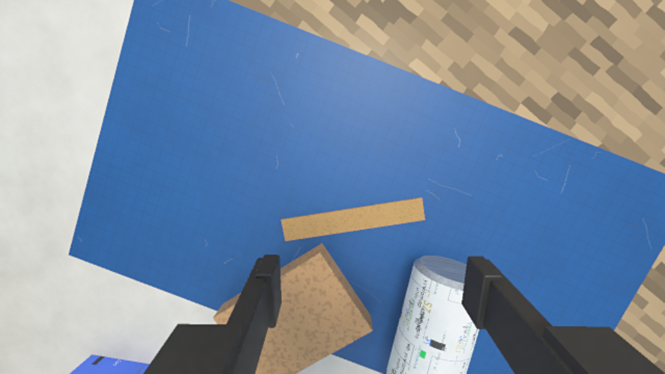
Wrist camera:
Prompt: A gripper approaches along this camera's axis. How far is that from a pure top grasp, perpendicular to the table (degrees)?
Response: approx. 9°

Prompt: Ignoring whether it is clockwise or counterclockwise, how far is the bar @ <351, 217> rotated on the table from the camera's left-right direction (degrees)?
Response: approx. 10°

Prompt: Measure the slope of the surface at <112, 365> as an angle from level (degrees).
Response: approx. 90°

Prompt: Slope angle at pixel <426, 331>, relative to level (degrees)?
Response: approx. 35°

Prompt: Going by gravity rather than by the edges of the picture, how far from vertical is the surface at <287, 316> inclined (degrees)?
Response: approx. 90°

